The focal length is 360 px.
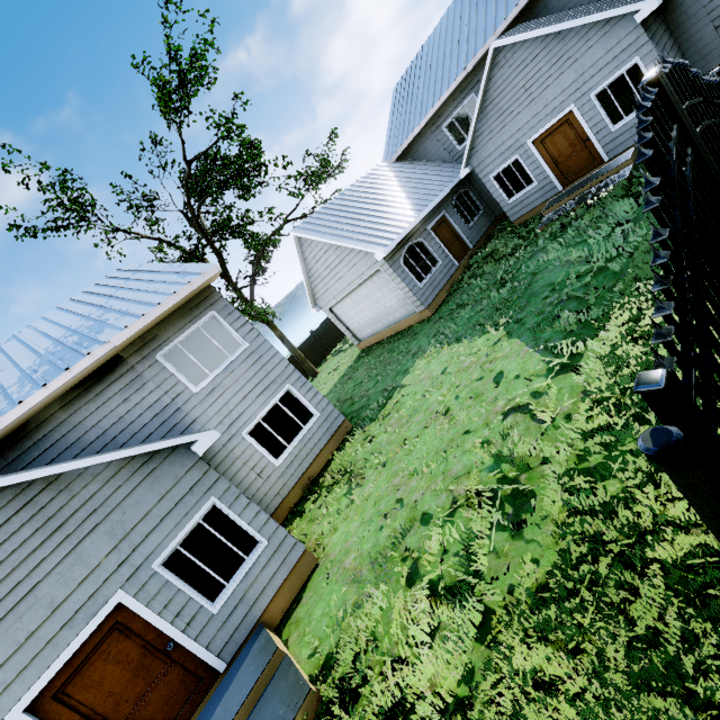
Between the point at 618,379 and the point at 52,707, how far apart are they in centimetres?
939

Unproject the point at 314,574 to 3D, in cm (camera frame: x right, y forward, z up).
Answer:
(-90, 711, -423)

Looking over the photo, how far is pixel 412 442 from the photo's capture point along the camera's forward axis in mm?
8266

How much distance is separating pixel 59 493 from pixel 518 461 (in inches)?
282

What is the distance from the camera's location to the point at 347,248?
15055 millimetres

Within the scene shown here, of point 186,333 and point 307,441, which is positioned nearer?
point 186,333

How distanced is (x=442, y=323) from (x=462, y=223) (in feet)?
22.5

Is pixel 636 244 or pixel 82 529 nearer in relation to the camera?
pixel 82 529

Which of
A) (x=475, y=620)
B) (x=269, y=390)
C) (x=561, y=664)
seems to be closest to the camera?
(x=561, y=664)

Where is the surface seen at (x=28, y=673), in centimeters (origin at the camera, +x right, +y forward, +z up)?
(-457, 497, -432)

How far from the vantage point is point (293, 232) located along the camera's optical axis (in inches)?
623

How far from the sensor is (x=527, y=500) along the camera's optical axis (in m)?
5.19

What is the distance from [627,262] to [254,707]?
35.4 ft

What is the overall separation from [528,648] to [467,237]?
54.0ft

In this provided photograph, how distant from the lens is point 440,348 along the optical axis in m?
11.3

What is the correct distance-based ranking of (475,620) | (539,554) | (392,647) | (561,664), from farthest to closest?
(392,647) → (539,554) → (475,620) → (561,664)

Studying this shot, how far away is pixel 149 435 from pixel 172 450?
3.03m

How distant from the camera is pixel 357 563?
6.43m

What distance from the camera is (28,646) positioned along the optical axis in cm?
502

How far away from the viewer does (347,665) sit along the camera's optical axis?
5.10 meters

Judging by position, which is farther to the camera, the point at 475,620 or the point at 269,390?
the point at 269,390

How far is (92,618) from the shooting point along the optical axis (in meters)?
5.41

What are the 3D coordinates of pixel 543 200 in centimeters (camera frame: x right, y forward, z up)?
(728, 1424, 630)
